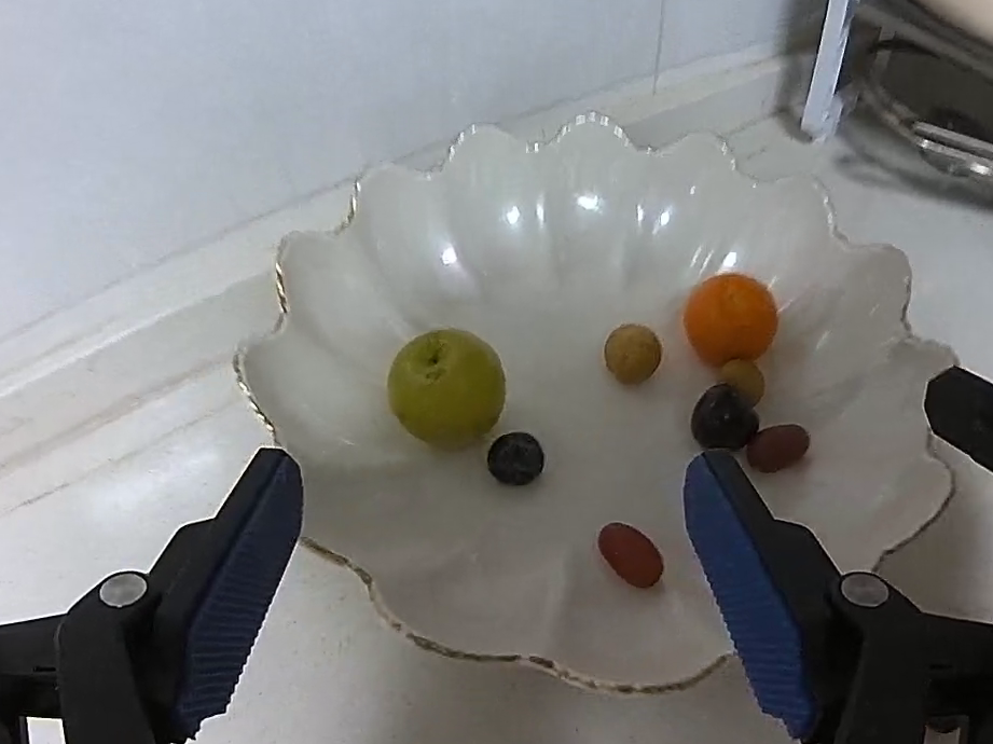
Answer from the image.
To slide the dark fruit at column 725, row 422 toward the centre of the photo, which side of it should I push, right or left?

right

In photo terms, if a rope tied to the dark fruit at column 725, row 422 is pulled leftwards, does the dark fruit at column 725, row 422 move toward the centre or away from the centre?

toward the centre

